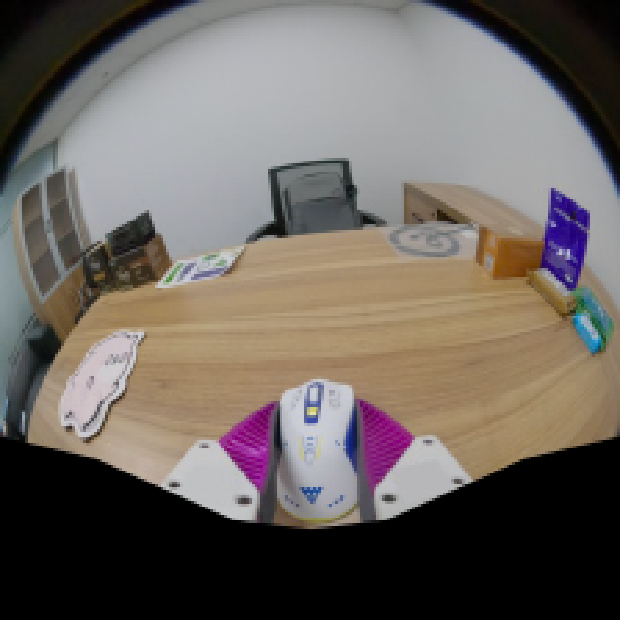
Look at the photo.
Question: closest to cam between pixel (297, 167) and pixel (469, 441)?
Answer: pixel (469, 441)

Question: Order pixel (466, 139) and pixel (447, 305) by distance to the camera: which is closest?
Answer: pixel (447, 305)

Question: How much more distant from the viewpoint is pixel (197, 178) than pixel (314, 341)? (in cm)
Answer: approximately 111.3 cm

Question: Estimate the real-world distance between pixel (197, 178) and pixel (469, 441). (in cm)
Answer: approximately 186.9 cm

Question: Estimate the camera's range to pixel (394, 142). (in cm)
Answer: approximately 123.0 cm

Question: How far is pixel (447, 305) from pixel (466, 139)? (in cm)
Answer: approximately 173.5 cm

